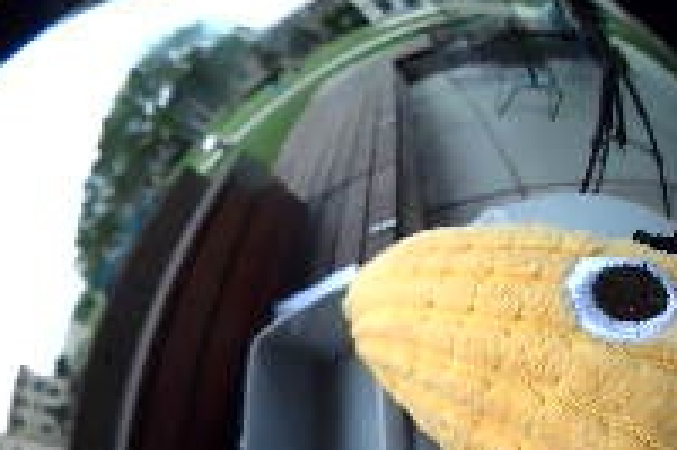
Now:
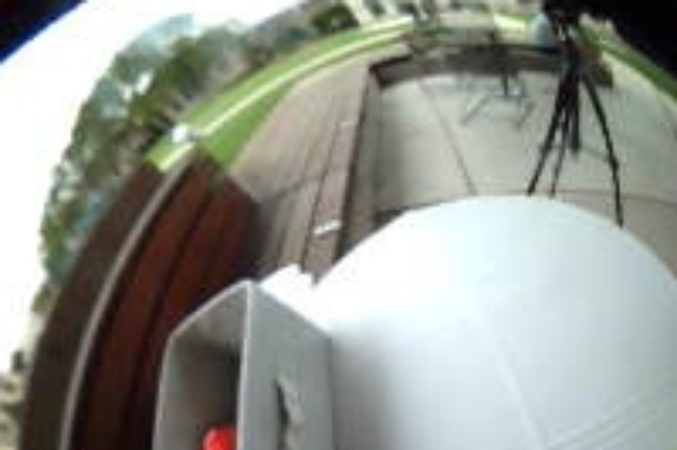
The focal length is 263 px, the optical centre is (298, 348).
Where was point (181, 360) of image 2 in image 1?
[267, 363]
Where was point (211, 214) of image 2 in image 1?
[262, 215]
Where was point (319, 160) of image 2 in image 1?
[363, 158]
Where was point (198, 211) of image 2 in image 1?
[247, 213]
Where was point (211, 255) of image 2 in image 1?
[264, 257]
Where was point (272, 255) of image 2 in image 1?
[327, 255]
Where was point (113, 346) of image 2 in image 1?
[172, 350]
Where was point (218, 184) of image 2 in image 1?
[265, 184]
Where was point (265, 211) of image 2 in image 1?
[313, 211]
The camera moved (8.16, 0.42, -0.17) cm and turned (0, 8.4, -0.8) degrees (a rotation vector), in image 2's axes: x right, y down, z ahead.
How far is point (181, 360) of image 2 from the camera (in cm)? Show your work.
Same point in image 1: (267, 363)
Lens distortion: small
Without the rotation = (267, 363) rotated by (0, -8.4, 0.8) degrees = (227, 363)
Shift in x = 227 - 181 = 46 px
Pixels from centre = 227 - 298 = -71 px
Depth = (focal length * move right - pixels from centre * move ahead) / shift = (263 * 8.16 - (-71) * (-0.17)) / 46 = (2146.08 - 12.07) / 46 = 2134.01 / 46 = 46.4 cm
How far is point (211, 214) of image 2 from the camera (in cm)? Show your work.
Same point in image 1: (262, 215)
Lens distortion: too large to triangulate
Depth: about 121.9 cm
